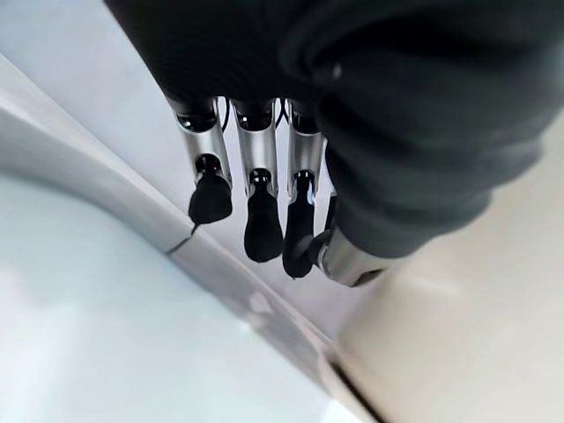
(1) What's the distance to pixel (441, 296) from the camera position? Answer in m.
Solution: 0.182 m
(2) Can you tell if pixel (504, 315) is more than 0.08 m away from the camera?
Solution: yep
(3) Between pixel (441, 296) and pixel (161, 300), what's the distance? Answer in m.
Solution: 0.179 m
(4) Tell me the distance from the viewpoint to pixel (161, 300). Answer in m.
Solution: 0.060 m
